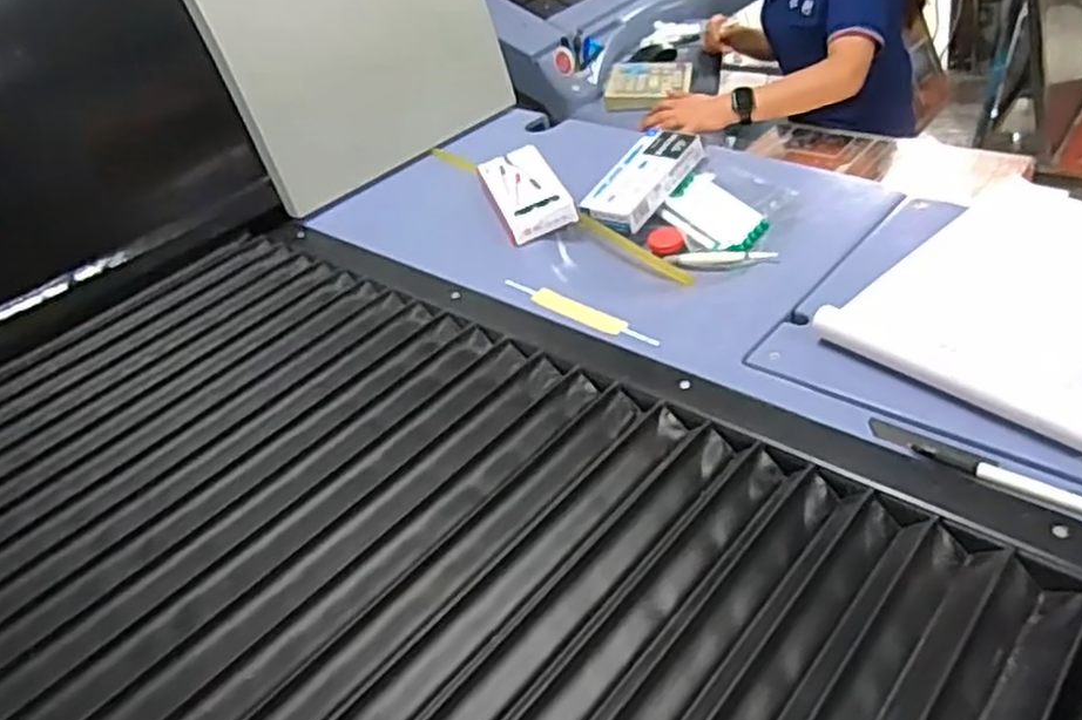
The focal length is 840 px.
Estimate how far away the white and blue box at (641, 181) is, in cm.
92.1
